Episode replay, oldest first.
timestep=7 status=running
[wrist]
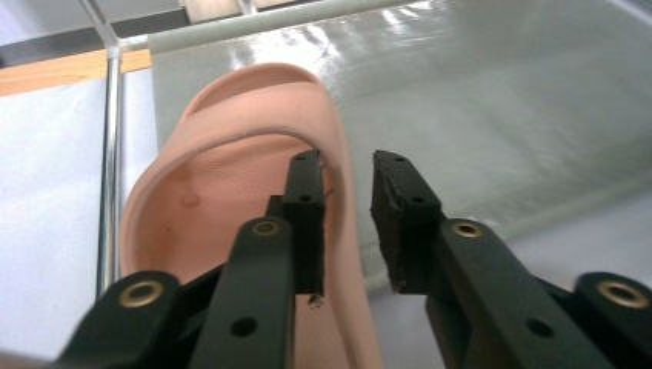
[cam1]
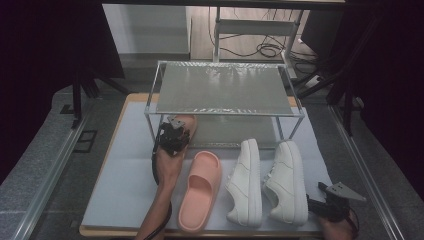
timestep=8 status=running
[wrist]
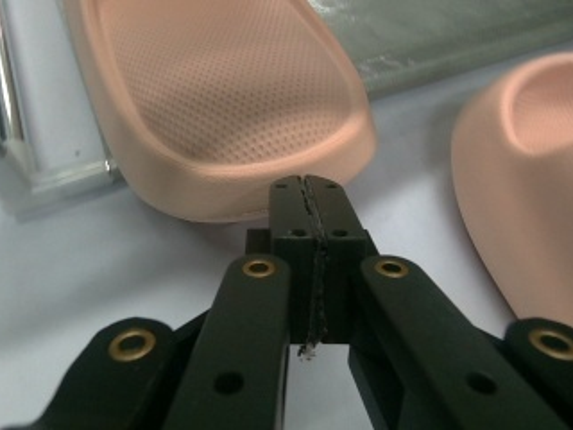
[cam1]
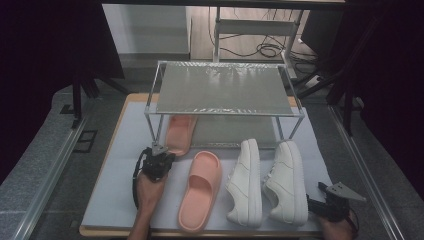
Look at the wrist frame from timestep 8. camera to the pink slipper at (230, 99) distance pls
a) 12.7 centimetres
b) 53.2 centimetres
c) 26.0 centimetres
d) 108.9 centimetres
a
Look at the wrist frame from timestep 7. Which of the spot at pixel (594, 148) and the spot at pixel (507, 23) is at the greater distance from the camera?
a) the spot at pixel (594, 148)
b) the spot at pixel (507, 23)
b
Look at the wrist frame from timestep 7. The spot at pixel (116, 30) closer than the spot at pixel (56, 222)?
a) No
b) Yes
a
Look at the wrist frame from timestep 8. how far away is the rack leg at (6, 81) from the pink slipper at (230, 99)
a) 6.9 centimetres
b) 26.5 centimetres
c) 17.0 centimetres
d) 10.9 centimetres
d
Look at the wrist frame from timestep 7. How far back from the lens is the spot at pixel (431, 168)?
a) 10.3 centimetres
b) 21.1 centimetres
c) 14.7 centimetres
b
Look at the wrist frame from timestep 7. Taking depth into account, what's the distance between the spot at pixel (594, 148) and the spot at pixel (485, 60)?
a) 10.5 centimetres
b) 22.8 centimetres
a
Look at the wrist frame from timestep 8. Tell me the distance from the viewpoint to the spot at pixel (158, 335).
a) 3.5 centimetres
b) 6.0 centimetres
b
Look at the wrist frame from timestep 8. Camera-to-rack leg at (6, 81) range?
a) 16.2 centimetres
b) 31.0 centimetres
a
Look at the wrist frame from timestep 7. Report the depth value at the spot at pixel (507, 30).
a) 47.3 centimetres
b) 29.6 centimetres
b
